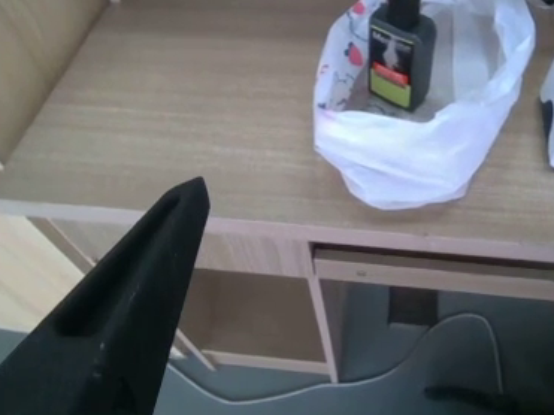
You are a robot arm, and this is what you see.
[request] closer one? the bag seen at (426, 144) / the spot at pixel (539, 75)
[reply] bag seen at (426, 144)
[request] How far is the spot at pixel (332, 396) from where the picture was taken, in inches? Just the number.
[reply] 40.9
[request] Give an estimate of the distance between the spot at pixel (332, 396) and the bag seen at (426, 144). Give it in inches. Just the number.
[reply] 31.2
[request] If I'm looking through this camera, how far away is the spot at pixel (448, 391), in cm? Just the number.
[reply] 99.6
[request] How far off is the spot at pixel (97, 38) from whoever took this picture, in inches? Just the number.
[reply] 25.6
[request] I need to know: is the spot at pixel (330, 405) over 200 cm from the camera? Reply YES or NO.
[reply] NO
